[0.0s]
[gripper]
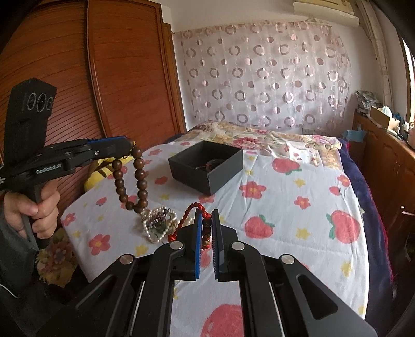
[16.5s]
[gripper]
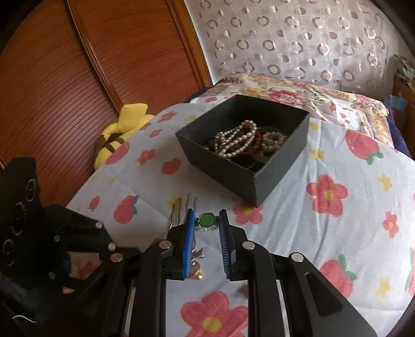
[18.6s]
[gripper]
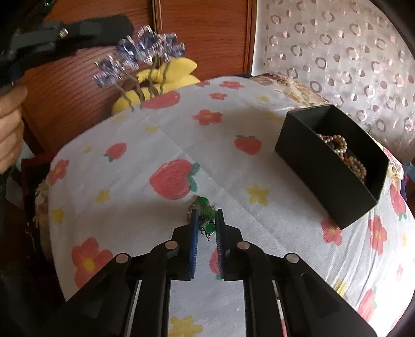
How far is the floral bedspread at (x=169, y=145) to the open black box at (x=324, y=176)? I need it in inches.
7.0 in.
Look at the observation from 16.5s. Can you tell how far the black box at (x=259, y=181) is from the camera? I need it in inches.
5.1 in.
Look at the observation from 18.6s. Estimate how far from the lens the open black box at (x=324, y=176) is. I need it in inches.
4.9 in.
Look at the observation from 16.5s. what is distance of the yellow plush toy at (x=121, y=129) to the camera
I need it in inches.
23.9 in.
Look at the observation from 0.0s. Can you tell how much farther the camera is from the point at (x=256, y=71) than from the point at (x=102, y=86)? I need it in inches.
36.3 in.
